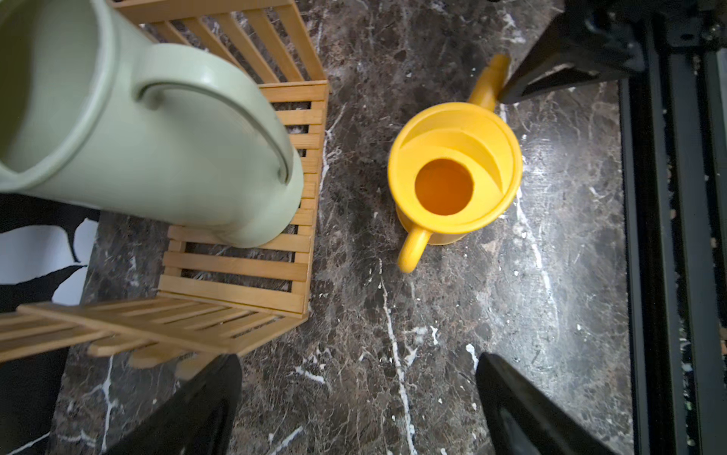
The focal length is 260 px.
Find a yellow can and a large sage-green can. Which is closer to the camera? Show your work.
Yellow can: at (453, 173), depth ≈ 19.2 cm
Large sage-green can: at (137, 137), depth ≈ 14.2 cm
Compare the depths: 14.2 < 19.2
Answer: large sage-green can
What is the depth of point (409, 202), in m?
0.189
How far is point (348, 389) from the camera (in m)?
0.292
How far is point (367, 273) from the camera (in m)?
0.308
